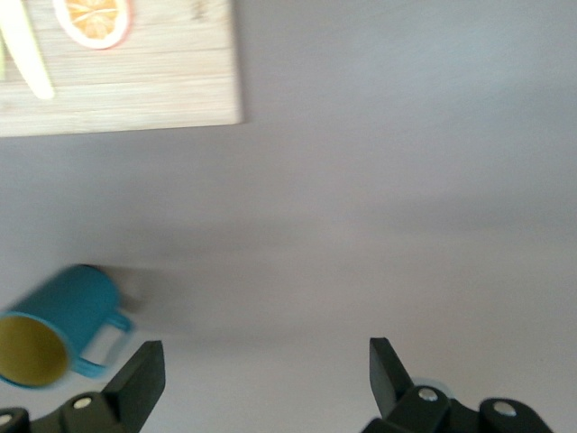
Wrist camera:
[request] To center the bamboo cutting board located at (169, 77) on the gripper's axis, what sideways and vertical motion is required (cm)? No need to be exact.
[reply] Shift 9 cm to the left and 17 cm up.
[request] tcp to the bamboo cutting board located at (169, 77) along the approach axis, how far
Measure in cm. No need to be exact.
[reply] About 16 cm, forward only.
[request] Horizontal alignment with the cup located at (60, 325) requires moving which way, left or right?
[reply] I'm going with left.
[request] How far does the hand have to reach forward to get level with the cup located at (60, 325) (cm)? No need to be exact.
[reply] Approx. 13 cm.
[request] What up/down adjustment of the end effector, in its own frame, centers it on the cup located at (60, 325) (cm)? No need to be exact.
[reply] The TCP, moving up or down in gripper coordinates to center on the cup located at (60, 325), needs to go 5 cm down.
